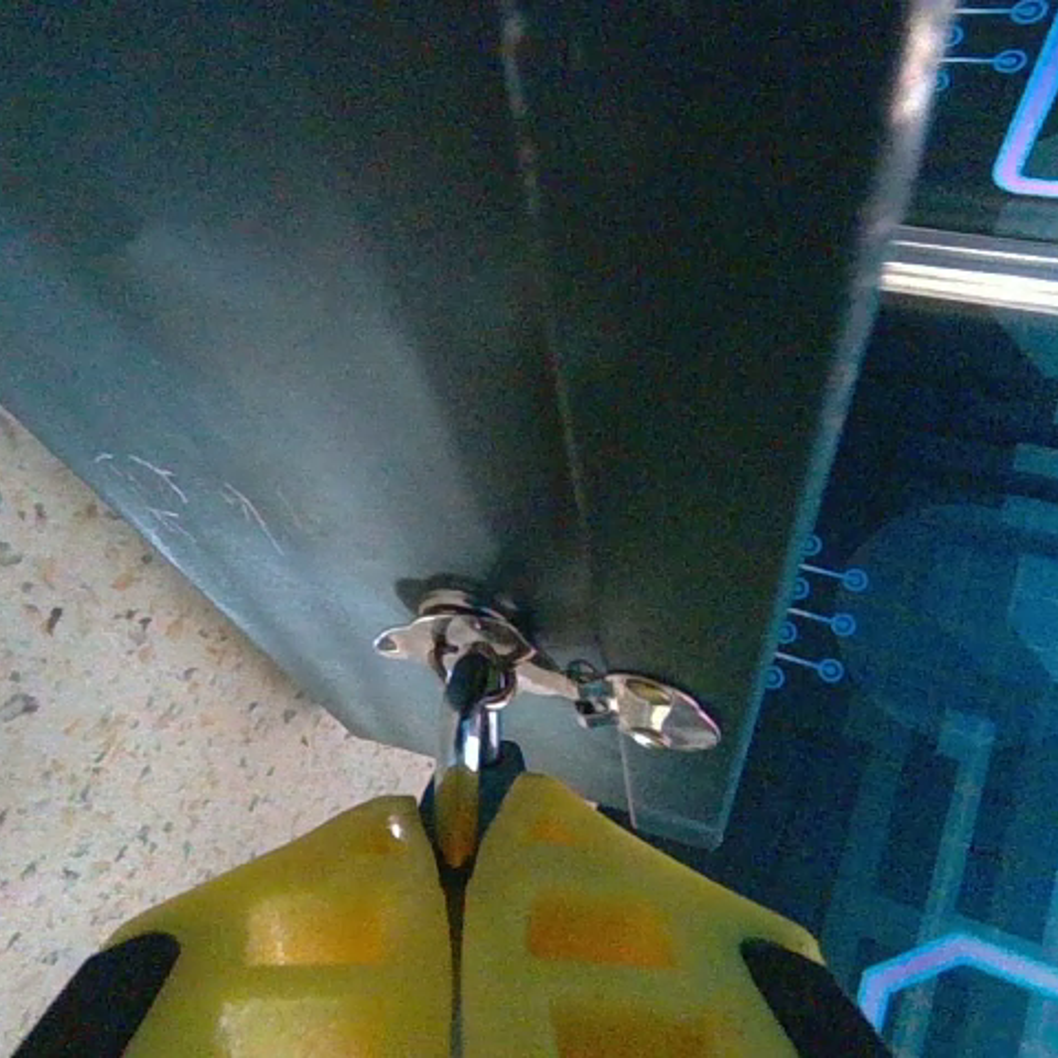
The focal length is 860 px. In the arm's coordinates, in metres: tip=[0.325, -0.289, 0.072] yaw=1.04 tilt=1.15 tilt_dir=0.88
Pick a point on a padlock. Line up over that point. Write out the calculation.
Padlock: pixel (477, 710)
Going straight down, the gripper lands at: (46, 676)
Gap right in the picture ≈ 0.007 m
Gap up in the picture ≈ 0.014 m (measured in the arm's xy plane; from this camera angle, the point appears below the landing spot)
Picture right, in the arm's axes = (cos(yaw), sin(yaw)) = (cos(1.04), sin(1.04)) = (0.506, 0.862)
Picture up, in the arm's axes = (-sin(yaw), cos(yaw)) = (-0.862, 0.506)
Move = gap right · picture right + gap up · picture up = 0.007 · (0.506, 0.862) + 0.014 · (-0.862, 0.506) = (-0.009, 0.013) m
New position = tip + move = (0.325, -0.289) + (-0.009, 0.013) = (0.316, -0.276) m
Distance to move = √((-0.009)² + 0.013²) = 0.016 m
Already lined up (within 0.02 m)? 0.016 < 0.02, so yes
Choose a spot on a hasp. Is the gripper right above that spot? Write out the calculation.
Hasp: pixel (554, 682)
Going straight down, the gripper lands at: (46, 676)
Gap right in the picture ≈ 0.019 m
Gap up in the picture ≈ 0.010 m
Picture right, in the arm's axes = (cos(yaw), sin(yaw)) = (cos(1.04), sin(1.04)) = (0.506, 0.862)
Picture up, in the arm's axes = (-sin(yaw), cos(yaw)) = (-0.862, 0.506)
Move = gap right · picture right + gap up · picture up = 0.019 · (0.506, 0.862) + 0.010 · (-0.862, 0.506) = (0.001, 0.021) m
New position = tip + move = (0.325, -0.289) + (0.001, 0.021) = (0.326, -0.268) m
Distance to move = √(0.001² + 0.021²) = 0.021 m
Lined up (within 0.02 m)? 0.021 ≥ 0.02, so no
